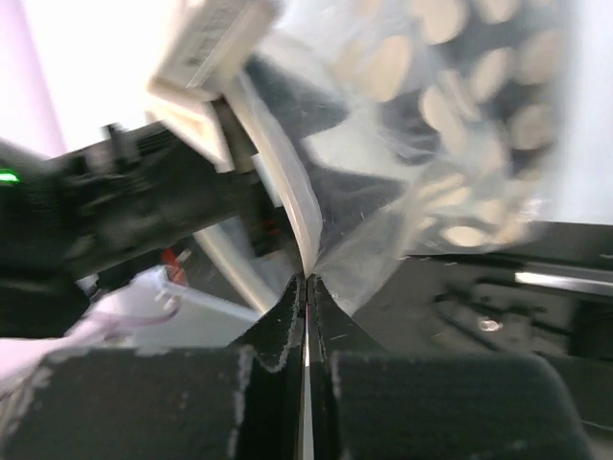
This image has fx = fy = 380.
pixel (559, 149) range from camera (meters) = 0.26
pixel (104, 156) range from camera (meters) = 0.17
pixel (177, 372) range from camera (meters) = 0.03
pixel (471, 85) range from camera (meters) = 0.26
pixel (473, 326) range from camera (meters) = 0.33
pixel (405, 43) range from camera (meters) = 0.28
